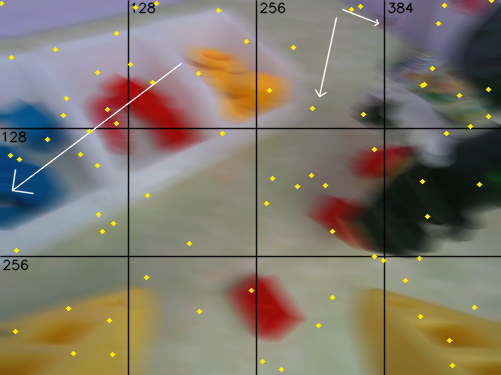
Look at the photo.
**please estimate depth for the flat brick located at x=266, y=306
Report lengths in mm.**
265 mm.

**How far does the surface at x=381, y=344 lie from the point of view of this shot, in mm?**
77 mm.

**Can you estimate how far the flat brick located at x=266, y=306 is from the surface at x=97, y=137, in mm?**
205 mm.

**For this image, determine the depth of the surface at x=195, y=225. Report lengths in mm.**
318 mm.

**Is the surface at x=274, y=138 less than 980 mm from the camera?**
Yes.

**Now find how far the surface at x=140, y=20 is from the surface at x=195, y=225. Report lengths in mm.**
382 mm.

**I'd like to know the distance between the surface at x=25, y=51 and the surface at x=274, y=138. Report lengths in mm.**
284 mm.

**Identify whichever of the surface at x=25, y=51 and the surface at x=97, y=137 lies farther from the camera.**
The surface at x=25, y=51.

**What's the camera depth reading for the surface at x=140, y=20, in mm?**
499 mm.

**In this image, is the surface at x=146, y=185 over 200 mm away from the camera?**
Yes.

